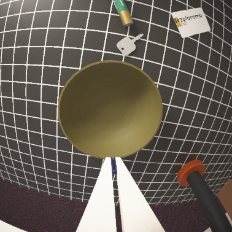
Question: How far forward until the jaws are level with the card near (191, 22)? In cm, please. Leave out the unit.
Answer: 14.5

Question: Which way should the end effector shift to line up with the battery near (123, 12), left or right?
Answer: right

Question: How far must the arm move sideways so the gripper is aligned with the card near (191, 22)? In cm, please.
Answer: right 16.4

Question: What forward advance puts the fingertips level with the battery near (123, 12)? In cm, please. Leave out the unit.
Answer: 13.1

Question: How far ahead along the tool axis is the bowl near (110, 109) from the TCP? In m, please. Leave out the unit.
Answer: 0.145

